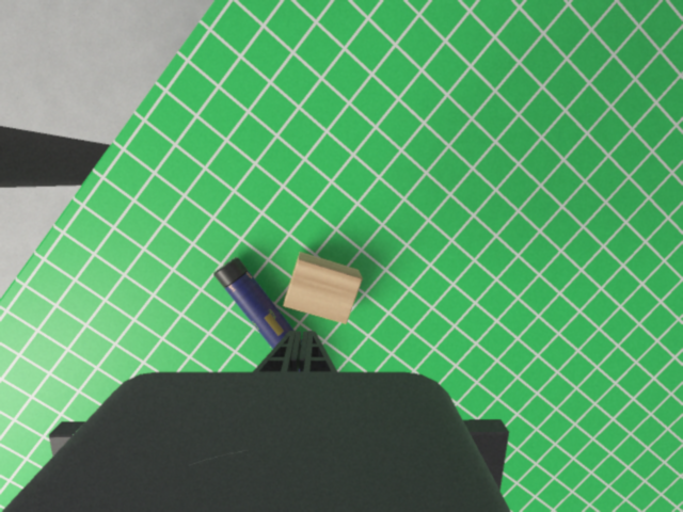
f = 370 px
1. Point (299, 138) is how far from the camera? [mm] Use a full sentence.
In this image, the depth of point (299, 138) is roughly 235 millimetres.
2. Report the depth value at the block near (322, 288). [mm] Use a full sentence.
From where the picture was taken, the block near (322, 288) is about 230 millimetres away.
3. How far away does the marker near (253, 301) sit from the point where this was shot? [mm] Use a full sentence.
The marker near (253, 301) has a depth from the camera of 235 millimetres.
4. Which of the two, point (558, 411) or point (318, 14), is further from the camera? Use a full sentence.
As for point (558, 411) and point (318, 14), the farther away is point (558, 411).
5. What distance separates point (399, 70) from point (559, 56)? [mm] Use a full sentence.
The distance separating point (399, 70) and point (559, 56) is roughly 103 millimetres.
6. Which of point (552, 296) and point (399, 70) is at the greater distance from the camera? Use a full sentence.
For point (552, 296) versus point (399, 70), the deeper object is point (552, 296).
